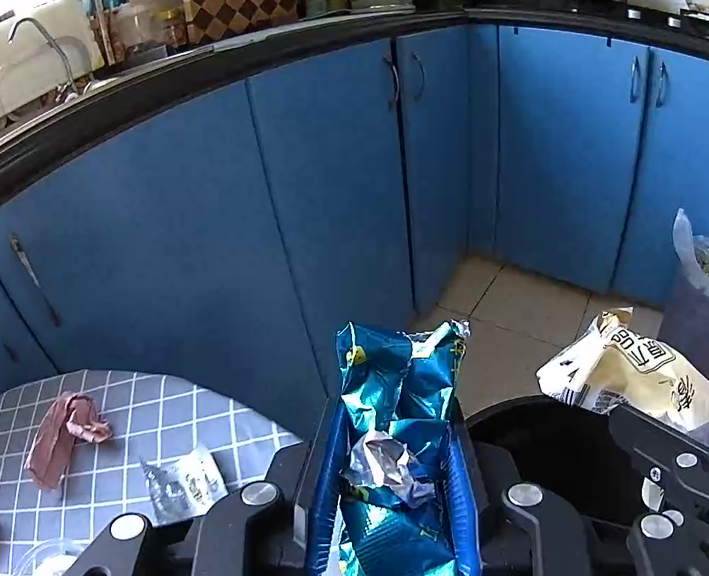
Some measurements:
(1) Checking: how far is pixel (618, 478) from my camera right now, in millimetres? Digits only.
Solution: 300
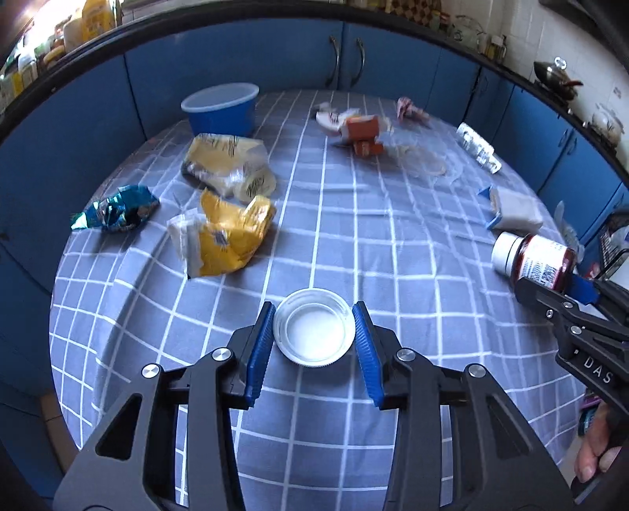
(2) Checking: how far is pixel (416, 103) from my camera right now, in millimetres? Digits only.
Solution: 558
